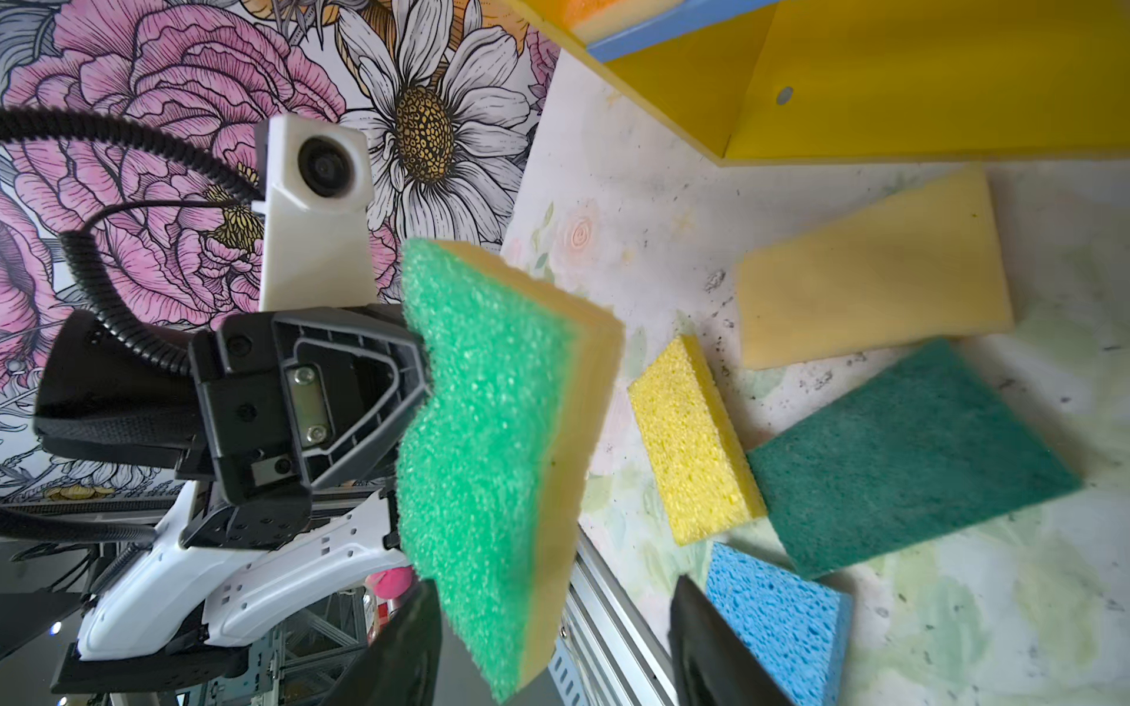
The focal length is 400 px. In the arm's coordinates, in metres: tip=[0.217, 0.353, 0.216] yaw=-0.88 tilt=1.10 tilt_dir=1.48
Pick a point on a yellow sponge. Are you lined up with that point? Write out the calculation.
Yellow sponge: pixel (708, 489)
Spot straight below the gripper: (847, 527)
Gap right in the picture ≈ -0.070 m
Gap up in the picture ≈ 0.015 m
Picture right, in the arm's axes = (cos(yaw), sin(yaw)) = (cos(-0.88), sin(-0.88)) = (0.637, -0.771)
Picture up, in the arm's axes = (-sin(yaw), cos(yaw)) = (0.771, 0.637)
Move = gap right × picture right + gap up × picture up = -0.070 × (0.637, -0.771) + 0.015 × (0.771, 0.637) = (-0.033, 0.064) m
Goal = tip + move = (0.217, 0.353) + (-0.033, 0.064) = (0.184, 0.417) m
Length of the move = √((-0.033)² + 0.064²) = 0.072 m
Lined up (within 0.02 m)? 0.072 ≥ 0.02, so no
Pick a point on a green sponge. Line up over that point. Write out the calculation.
Green sponge: pixel (916, 459)
Spot straight below the gripper: (847, 527)
Gap right in the picture ≈ 0.032 m
Gap up in the picture ≈ 0.032 m
Picture right, in the arm's axes = (cos(yaw), sin(yaw)) = (cos(-0.88), sin(-0.88)) = (0.637, -0.771)
Picture up, in the arm's axes = (-sin(yaw), cos(yaw)) = (0.771, 0.637)
Move = gap right × picture right + gap up × picture up = 0.032 × (0.637, -0.771) + 0.032 × (0.771, 0.637) = (0.045, -0.004) m
Goal = tip + move = (0.217, 0.353) + (0.045, -0.004) = (0.262, 0.349) m
Length of the move = √(0.045² + (-0.004)²) = 0.045 m
Lined up before the move (within 0.02 m)? 0.045 ≥ 0.02, so no
